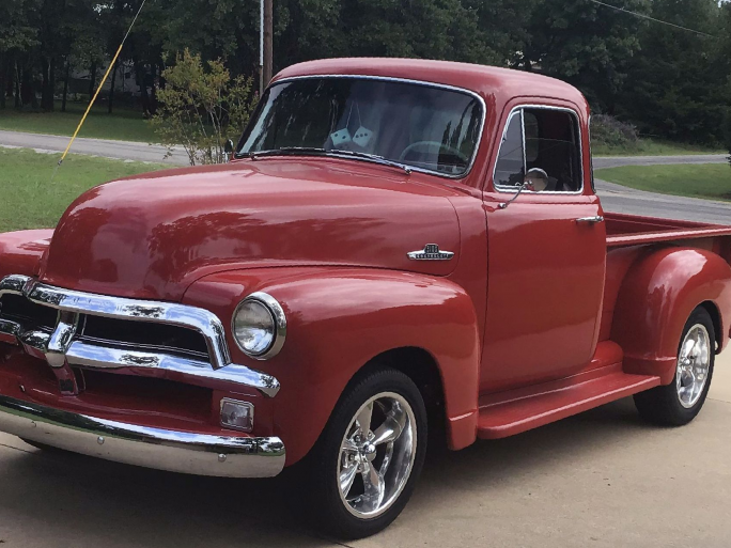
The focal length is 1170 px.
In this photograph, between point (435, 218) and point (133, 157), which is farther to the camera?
point (133, 157)

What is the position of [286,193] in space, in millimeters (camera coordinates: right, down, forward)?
(-323, -329, 4816)

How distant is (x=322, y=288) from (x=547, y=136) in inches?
83.1

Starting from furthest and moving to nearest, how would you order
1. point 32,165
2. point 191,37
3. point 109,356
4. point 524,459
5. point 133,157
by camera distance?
point 191,37 → point 133,157 → point 32,165 → point 524,459 → point 109,356

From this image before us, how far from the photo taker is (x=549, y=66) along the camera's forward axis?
260 feet

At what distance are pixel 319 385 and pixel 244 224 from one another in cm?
74

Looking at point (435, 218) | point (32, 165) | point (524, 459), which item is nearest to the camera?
point (435, 218)

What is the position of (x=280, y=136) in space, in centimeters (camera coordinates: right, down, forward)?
(-43, -70, 592)

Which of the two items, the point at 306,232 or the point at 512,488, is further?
the point at 512,488

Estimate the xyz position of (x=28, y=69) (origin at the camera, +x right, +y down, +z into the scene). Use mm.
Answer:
(-19572, -11849, 67746)

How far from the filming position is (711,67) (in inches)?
2267

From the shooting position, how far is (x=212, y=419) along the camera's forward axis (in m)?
4.24

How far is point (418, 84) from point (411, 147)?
327 mm

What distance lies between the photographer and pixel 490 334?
5449mm

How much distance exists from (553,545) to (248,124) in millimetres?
2788

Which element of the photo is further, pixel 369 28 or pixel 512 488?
pixel 369 28

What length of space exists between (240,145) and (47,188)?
15.4 m

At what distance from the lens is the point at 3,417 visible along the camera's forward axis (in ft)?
14.7

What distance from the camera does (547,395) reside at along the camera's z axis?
236 inches

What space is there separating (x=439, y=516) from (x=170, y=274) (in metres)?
1.67

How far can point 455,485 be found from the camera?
5.59 meters

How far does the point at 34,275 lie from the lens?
4879 millimetres

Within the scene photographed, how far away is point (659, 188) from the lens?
40017mm
